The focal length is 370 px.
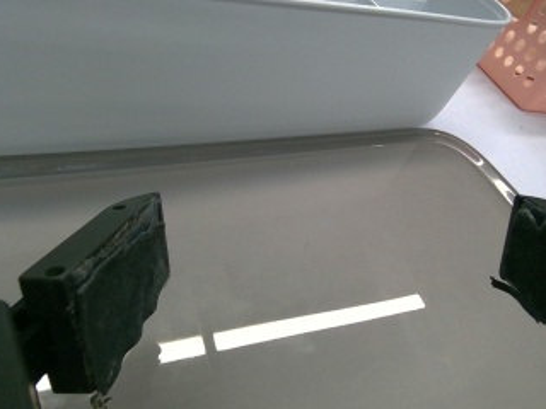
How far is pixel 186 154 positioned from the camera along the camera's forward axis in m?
0.179

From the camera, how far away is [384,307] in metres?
0.151

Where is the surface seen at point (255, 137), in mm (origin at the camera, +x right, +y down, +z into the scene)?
(-9, -35, 193)

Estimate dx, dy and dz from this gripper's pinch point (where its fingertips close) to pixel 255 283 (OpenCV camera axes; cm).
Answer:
(-2.4, 2.4, 3.3)

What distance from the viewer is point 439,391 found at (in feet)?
0.439

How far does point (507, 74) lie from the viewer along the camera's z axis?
0.321 metres

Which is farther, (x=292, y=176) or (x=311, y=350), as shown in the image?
(x=292, y=176)

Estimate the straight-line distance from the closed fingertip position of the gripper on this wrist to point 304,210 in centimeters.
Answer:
6.4

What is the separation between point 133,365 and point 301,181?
0.359 feet

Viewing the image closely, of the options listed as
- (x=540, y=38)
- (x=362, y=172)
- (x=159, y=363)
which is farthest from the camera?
(x=540, y=38)

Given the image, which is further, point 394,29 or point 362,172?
point 362,172

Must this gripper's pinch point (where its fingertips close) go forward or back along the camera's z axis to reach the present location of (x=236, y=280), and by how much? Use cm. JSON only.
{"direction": "forward", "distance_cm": 3.2}

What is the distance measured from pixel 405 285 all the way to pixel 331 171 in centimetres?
7.1

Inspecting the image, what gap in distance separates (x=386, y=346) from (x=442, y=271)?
0.175 feet

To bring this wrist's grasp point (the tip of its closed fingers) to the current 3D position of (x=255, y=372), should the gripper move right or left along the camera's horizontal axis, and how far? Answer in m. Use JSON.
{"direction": "left", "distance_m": 0.023}

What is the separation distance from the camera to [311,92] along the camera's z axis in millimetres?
179

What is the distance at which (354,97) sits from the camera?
194 mm

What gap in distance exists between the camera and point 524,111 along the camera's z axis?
31.4 centimetres

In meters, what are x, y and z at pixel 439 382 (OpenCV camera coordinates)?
(0.063, 0.068, 0.136)

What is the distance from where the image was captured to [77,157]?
16.2 centimetres

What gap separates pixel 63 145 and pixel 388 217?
0.493 feet

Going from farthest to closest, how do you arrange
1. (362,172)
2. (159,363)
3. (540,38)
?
(540,38), (362,172), (159,363)

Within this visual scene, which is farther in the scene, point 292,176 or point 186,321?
point 292,176

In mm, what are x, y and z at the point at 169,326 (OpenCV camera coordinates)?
(-35, 42, 128)

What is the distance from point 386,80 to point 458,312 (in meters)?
0.120

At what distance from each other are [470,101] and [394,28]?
0.572 feet

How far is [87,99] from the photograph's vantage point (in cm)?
14.2
